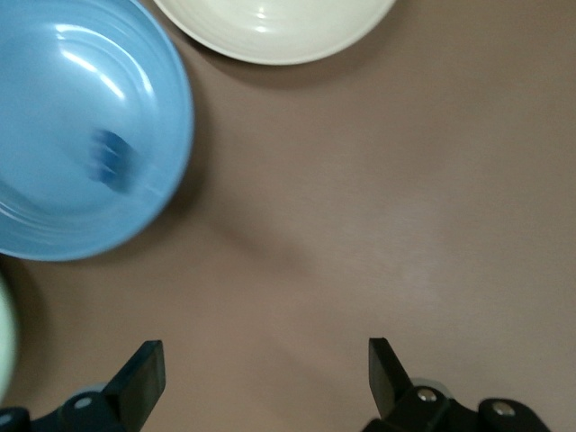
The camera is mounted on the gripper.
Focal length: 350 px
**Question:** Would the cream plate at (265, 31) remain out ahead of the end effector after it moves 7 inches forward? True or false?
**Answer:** False

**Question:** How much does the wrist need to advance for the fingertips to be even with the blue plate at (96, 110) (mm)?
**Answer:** 107 millimetres ahead.

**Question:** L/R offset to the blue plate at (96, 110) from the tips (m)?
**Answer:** Roughly 0.130 metres to the left.

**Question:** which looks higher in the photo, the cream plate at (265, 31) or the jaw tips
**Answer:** The cream plate at (265, 31) is higher in the photo.

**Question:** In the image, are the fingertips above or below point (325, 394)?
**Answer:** In the image, the fingertips are above point (325, 394).

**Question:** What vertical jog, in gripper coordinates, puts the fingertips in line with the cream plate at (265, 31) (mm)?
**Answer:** Shift 185 millimetres up.

